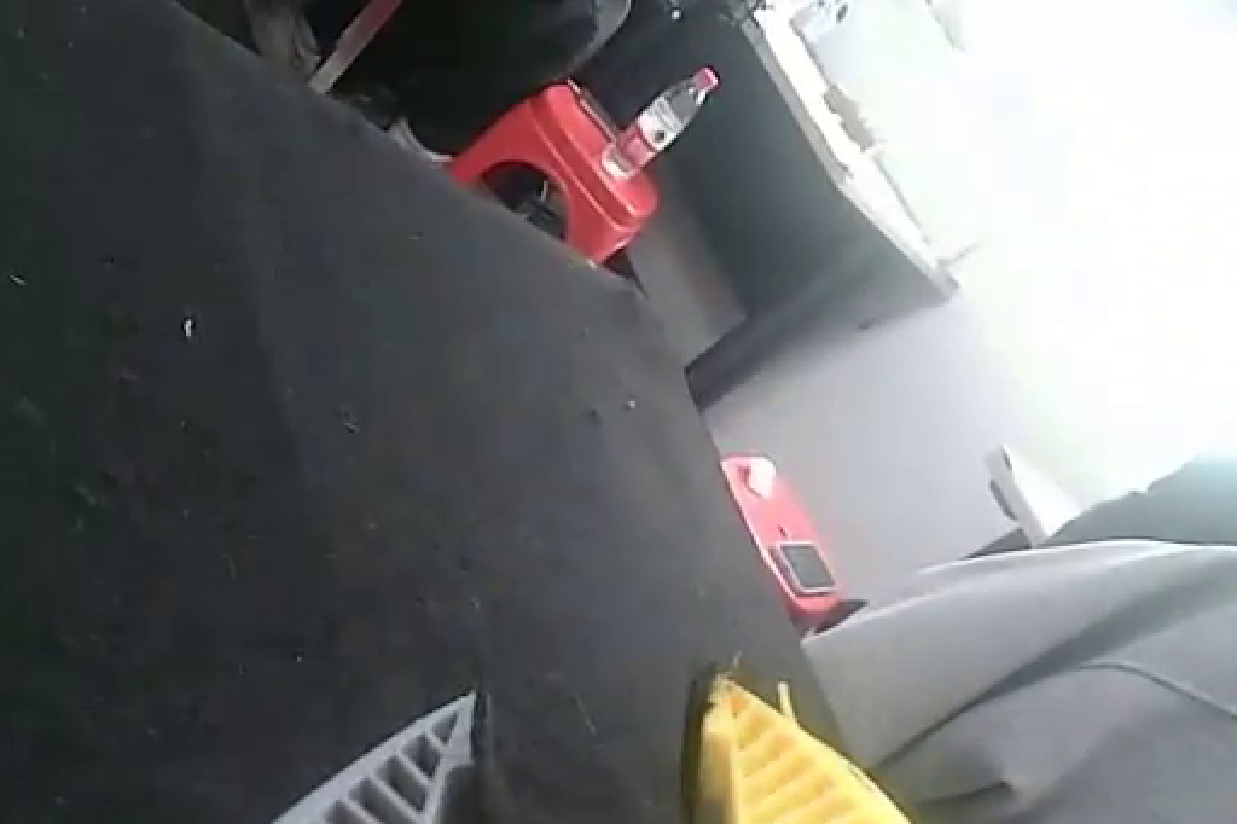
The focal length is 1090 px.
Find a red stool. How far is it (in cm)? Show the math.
Pixel: (556, 136)
Endpoints: (503, 118), (620, 250)
Apparent span = √((620 − 503)² + (250 − 118)²) = 176 px
Actual span ≈ 29.0 cm
Depth = focal length × actual span ÷ apparent span = 1090 × 29.0 ÷ 176 = 179.6 cm
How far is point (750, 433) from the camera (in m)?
2.696
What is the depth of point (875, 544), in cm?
253.1
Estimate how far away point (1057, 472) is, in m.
2.352
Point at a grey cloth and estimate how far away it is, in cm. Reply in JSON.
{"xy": [1124, 733], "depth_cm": 61.4}
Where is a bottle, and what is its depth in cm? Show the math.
Pixel: (663, 119)
Endpoints: (610, 173), (713, 70)
Apparent span = √((713 − 610)² + (173 − 70)²) = 146 px
Actual span ≈ 23.7 cm
Depth = focal length × actual span ÷ apparent span = 1090 × 23.7 ÷ 146 = 176.9 cm
